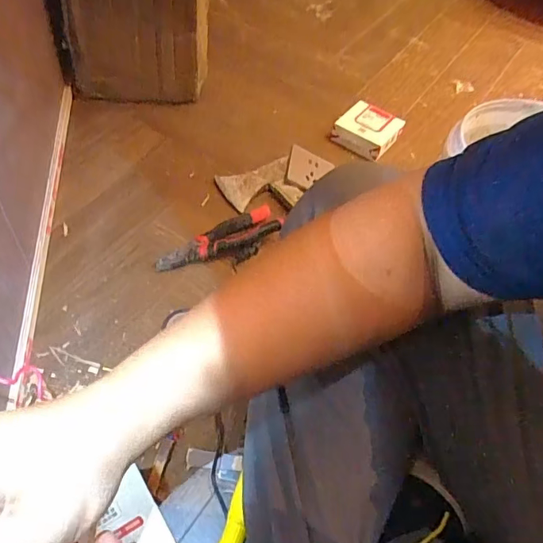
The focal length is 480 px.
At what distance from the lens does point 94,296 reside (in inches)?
23.87

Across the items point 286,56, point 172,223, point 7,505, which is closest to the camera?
point 7,505

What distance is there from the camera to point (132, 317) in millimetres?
604

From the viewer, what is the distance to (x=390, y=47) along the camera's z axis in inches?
38.65

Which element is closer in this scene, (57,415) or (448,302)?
(57,415)

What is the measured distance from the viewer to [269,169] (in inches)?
28.63

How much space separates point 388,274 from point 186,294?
1.242 feet

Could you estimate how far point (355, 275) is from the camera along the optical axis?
30.1 cm

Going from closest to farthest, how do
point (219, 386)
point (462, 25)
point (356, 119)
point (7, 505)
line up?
point (7, 505), point (219, 386), point (356, 119), point (462, 25)

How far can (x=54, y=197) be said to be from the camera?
664 mm

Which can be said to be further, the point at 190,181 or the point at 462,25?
the point at 462,25

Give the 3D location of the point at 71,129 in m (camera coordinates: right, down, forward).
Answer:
(-0.311, -0.219, 0.727)

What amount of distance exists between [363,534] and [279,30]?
0.768 metres

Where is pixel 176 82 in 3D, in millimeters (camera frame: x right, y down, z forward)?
(-174, -339, 869)

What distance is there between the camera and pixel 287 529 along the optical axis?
39.5 cm

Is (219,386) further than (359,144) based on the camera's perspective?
No

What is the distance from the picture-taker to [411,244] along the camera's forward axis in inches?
12.20

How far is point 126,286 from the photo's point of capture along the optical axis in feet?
2.042

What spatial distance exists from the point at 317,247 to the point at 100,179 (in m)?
0.506

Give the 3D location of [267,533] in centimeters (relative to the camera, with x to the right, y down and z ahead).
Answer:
(-0.5, 22.6, 40.6)

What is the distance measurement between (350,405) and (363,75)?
0.715 meters

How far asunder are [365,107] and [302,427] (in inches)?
22.93

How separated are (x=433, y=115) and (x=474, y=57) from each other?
8.46 inches
